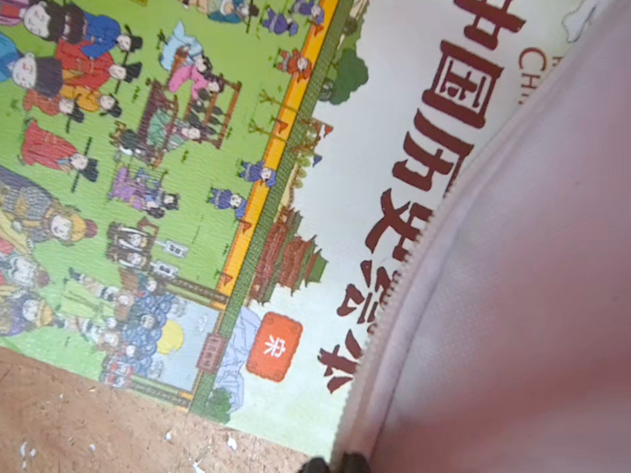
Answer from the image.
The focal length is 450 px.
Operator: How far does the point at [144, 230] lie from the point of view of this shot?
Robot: The point at [144, 230] sits 17.2 centimetres from the camera.
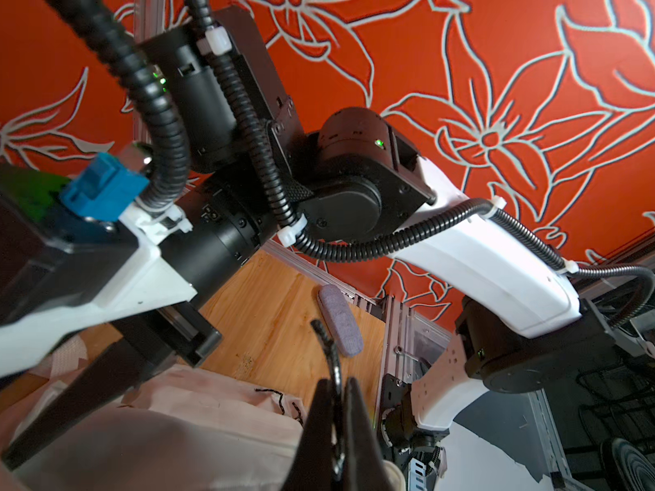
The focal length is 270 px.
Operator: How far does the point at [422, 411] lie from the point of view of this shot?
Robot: The point at [422, 411] sits 42.6 centimetres from the camera.
